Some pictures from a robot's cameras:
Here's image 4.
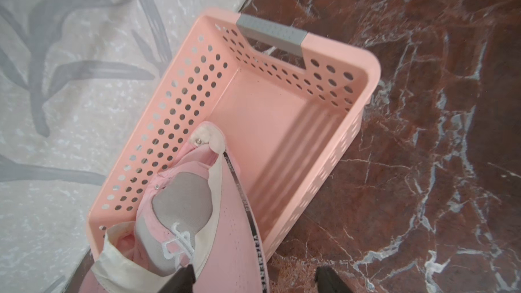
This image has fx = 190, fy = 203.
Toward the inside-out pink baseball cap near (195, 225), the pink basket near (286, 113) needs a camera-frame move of 0.10 meters left, 0.11 meters down and 0.04 meters back.
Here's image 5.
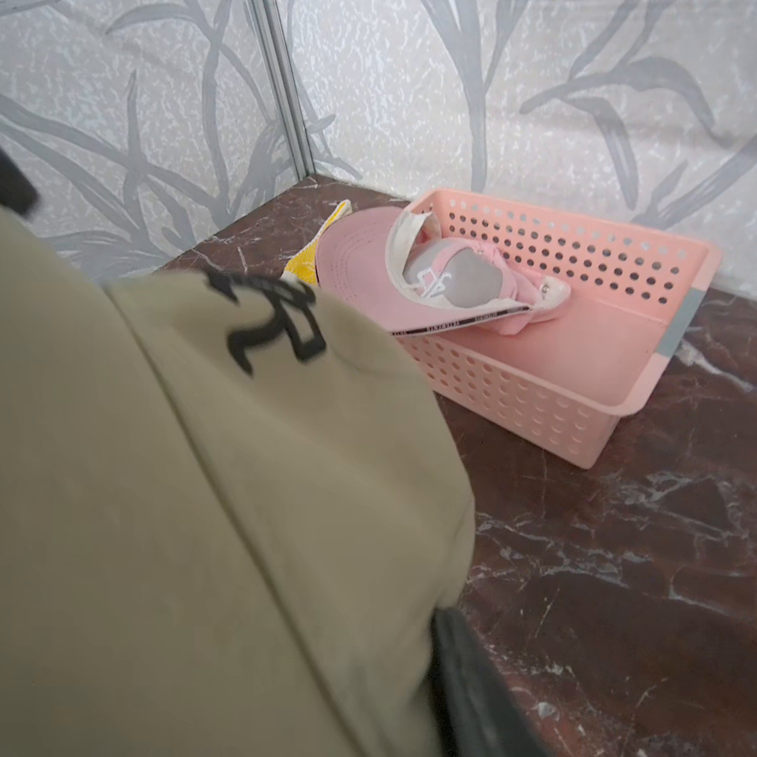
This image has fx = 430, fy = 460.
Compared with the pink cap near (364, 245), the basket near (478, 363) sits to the right in the photo.
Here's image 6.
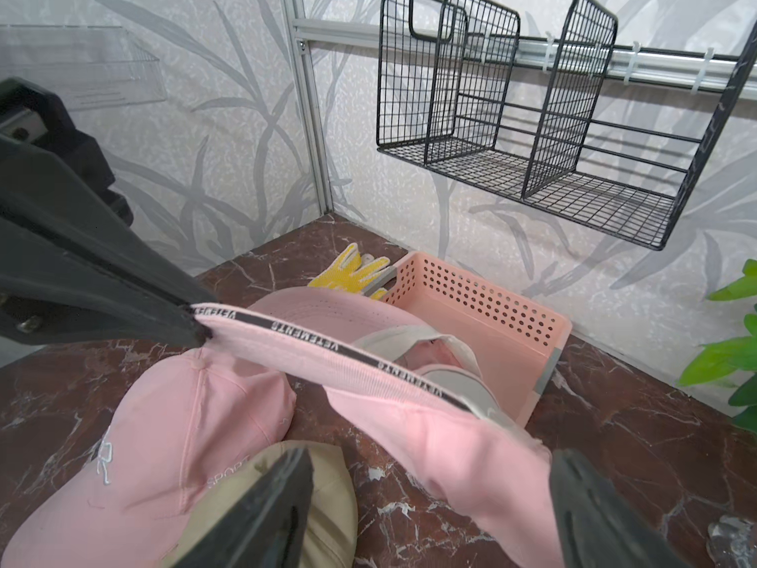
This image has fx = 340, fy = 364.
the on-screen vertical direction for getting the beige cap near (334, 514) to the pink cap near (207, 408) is up
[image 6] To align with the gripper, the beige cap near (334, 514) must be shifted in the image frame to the right.
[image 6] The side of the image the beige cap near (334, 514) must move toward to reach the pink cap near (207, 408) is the left.
